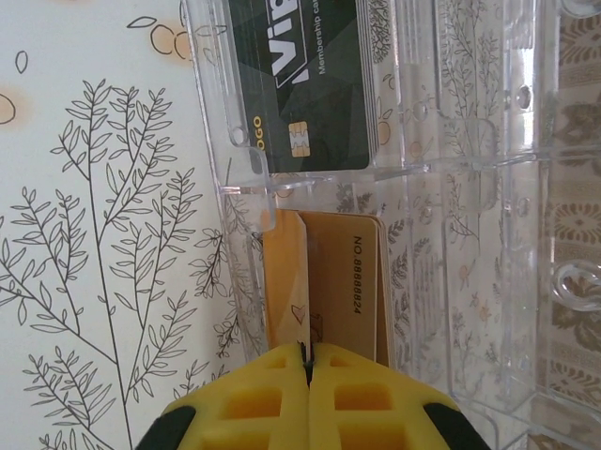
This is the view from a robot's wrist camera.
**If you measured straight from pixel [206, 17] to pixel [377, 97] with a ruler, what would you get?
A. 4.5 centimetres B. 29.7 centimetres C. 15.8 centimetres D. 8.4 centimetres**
D. 8.4 centimetres

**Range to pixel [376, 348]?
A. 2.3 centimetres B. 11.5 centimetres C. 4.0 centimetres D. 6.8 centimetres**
B. 11.5 centimetres

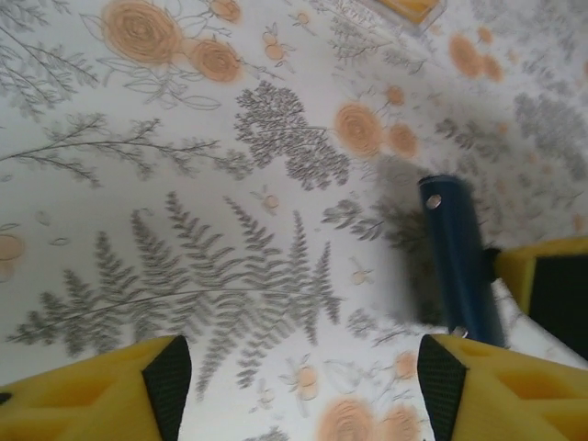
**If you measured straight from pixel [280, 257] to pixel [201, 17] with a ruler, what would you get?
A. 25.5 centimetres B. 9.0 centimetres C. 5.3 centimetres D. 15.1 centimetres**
D. 15.1 centimetres

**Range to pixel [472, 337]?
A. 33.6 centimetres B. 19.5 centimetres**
B. 19.5 centimetres

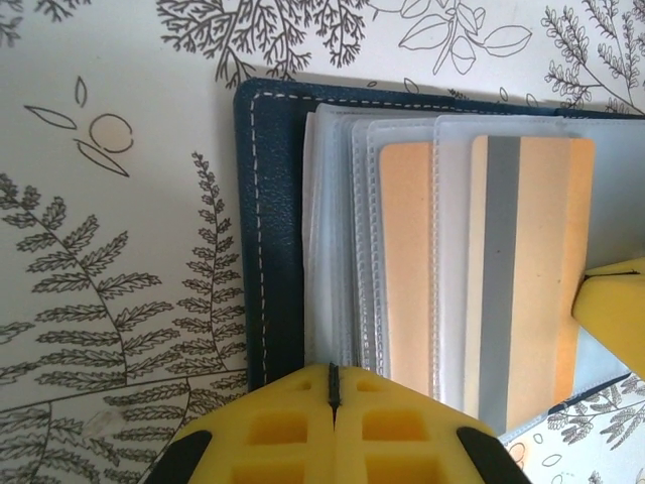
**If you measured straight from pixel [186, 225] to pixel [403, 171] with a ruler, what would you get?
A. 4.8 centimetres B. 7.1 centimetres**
A. 4.8 centimetres

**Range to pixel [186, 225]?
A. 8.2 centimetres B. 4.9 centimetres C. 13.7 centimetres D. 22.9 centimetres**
A. 8.2 centimetres

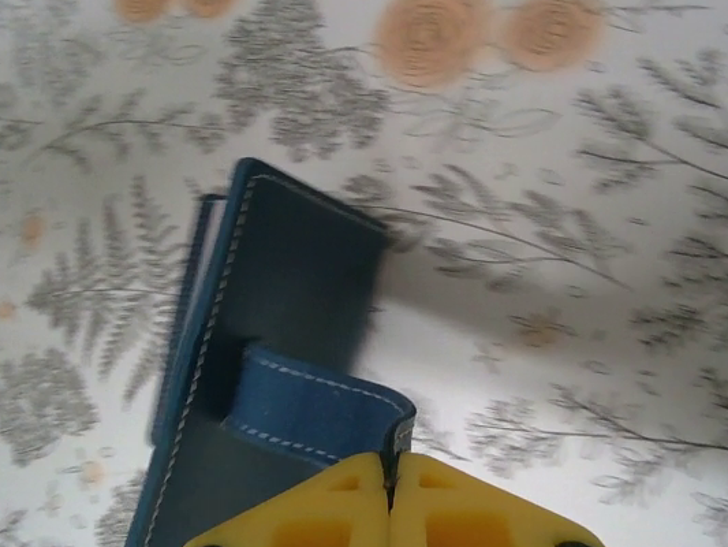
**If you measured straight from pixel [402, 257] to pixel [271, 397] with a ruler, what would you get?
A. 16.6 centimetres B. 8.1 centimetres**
B. 8.1 centimetres

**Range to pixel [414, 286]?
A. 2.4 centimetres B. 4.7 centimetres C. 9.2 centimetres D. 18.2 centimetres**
D. 18.2 centimetres

